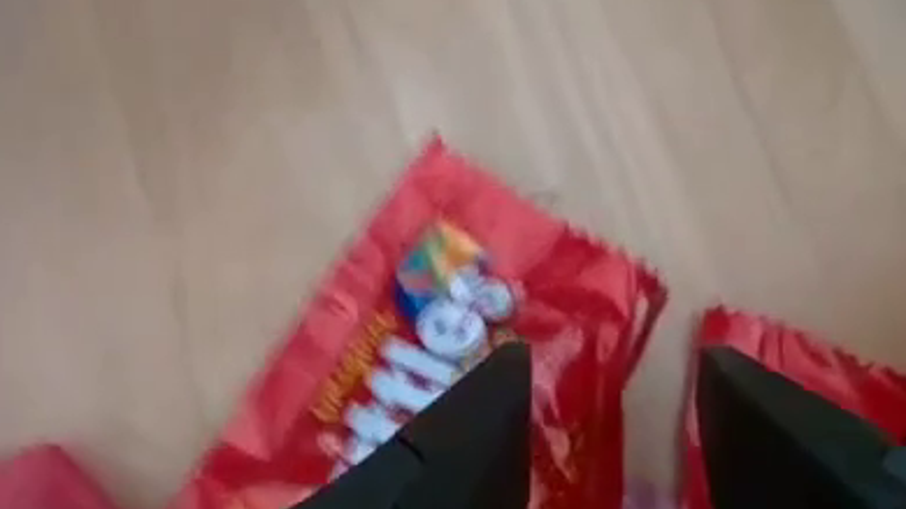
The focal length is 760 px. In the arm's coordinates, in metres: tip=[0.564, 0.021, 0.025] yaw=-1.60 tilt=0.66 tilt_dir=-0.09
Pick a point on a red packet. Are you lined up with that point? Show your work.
Red packet: pixel (468, 275)
Going straight down, the gripper lands at: (607, 377)
Gap right in the image ≈ -0.024 m
Gap up in the image ≈ 0.017 m
Image right, in the arm's axes = (cos(yaw), sin(yaw)) = (cos(-1.60), sin(-1.60)) = (-0.029, -1.000)
Image up, in the arm's axes = (-sin(yaw), cos(yaw)) = (1.000, -0.029)
Move = gap right * image right + gap up * image up = -0.024 * (-0.029, -1.000) + 0.017 * (1.000, -0.029) = (0.018, 0.024) m
Goal = tip + move = (0.564, 0.021) + (0.018, 0.024) = (0.582, 0.045) m
Length of the move = sqrt(0.018^2 + 0.024^2) = 0.030 m
Lined up (within 0.02 m)? 0.030 >= 0.02, so no
